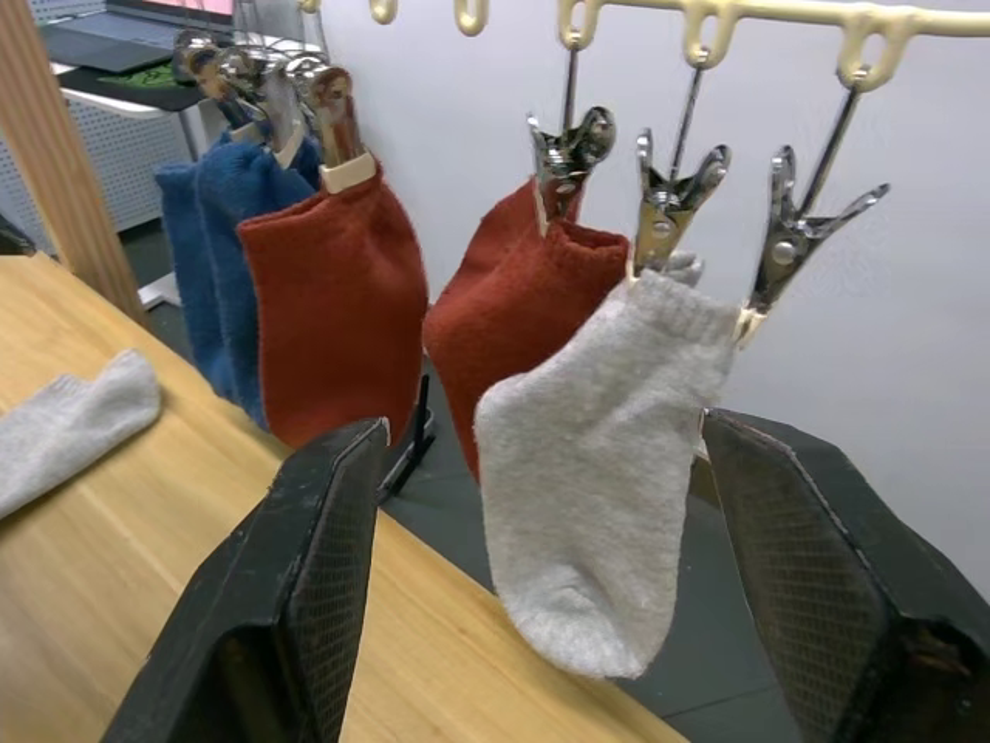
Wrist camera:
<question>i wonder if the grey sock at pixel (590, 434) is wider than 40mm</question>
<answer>yes</answer>
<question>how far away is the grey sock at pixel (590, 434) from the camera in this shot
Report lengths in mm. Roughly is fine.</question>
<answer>203mm</answer>
